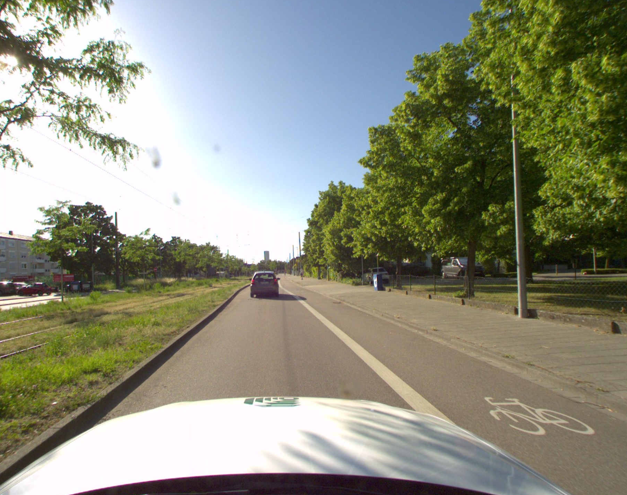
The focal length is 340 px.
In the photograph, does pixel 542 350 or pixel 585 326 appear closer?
pixel 542 350

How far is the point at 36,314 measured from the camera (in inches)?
511

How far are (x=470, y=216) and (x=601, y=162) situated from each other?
661 centimetres

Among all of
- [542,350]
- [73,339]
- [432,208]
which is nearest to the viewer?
[542,350]

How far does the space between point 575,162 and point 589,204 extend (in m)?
1.85

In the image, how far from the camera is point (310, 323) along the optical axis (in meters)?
9.50

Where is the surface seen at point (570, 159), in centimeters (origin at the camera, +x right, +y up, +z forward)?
(423, 142, 643)

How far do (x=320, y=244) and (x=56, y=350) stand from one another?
31341 mm

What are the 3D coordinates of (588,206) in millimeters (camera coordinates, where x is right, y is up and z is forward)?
(5640, 803, 7976)

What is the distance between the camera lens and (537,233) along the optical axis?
9.47m

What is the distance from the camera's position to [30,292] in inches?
1361

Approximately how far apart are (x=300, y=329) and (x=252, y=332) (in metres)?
1.28

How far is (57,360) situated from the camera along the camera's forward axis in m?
4.77

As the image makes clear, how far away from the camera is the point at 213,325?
898 cm

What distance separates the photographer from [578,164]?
6474mm

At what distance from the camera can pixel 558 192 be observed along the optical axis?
6912 mm

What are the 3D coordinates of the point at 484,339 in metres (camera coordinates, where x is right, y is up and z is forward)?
(3.22, -1.77, 6.87)

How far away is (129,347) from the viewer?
5784 millimetres

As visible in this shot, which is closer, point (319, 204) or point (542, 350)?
point (542, 350)

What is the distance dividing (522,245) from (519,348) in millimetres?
4009

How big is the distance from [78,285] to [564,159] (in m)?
48.5

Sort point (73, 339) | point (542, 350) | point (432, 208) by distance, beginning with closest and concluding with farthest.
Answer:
point (542, 350), point (73, 339), point (432, 208)

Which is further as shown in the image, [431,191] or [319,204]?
[319,204]
